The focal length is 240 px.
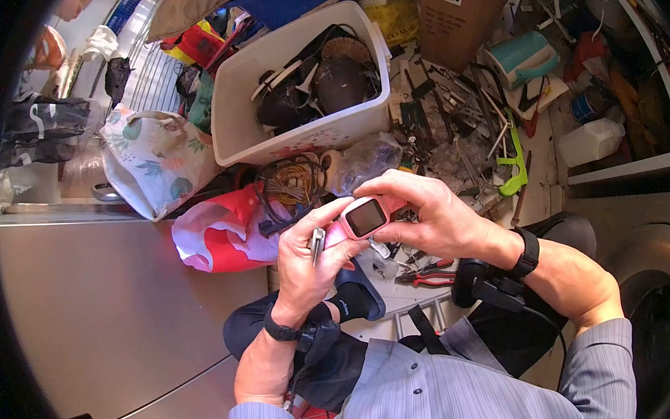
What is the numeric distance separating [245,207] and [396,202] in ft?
1.311

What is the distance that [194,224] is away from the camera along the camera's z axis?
54.1cm

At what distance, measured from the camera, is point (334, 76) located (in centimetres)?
63.8

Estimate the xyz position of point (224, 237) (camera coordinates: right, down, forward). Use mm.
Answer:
(-279, 71, 554)

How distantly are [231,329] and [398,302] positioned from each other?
57.2 cm

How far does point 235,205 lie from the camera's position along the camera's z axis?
0.508m

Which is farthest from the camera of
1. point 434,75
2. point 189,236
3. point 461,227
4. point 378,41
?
point 434,75

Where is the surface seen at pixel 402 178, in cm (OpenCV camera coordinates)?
(6.6, -3.1, 22.7)

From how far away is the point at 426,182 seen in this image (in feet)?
0.715

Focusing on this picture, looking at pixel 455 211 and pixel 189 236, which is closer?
pixel 455 211

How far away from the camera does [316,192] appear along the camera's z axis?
2.275ft

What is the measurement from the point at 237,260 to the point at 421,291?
0.579 meters

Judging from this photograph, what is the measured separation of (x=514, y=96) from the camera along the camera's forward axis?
22.42 inches

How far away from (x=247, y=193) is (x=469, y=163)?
2.186 feet

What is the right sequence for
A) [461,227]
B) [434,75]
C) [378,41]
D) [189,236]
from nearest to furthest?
[461,227] → [378,41] → [189,236] → [434,75]

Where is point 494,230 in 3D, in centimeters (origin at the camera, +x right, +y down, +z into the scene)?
(17.2, 2.3, 21.6)

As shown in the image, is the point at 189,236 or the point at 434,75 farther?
the point at 434,75

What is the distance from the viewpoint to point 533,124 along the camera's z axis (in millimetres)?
544

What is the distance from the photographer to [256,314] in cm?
36.4

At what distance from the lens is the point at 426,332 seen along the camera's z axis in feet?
1.345

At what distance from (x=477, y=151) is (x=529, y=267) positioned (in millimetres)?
484

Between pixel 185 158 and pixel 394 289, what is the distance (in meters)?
0.776
